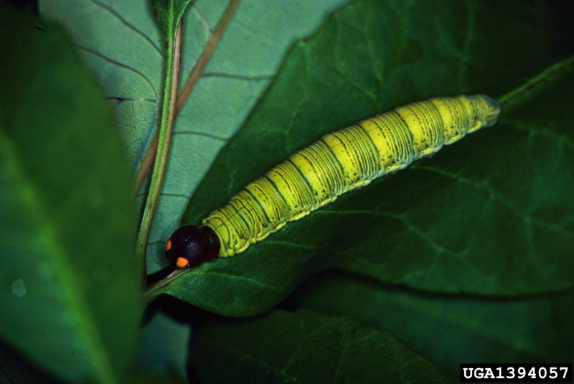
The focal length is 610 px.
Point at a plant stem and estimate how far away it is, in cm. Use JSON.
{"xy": [161, 141], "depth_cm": 7.2}
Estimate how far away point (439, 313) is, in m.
0.100
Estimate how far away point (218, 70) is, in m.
0.086
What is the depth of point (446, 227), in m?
0.088
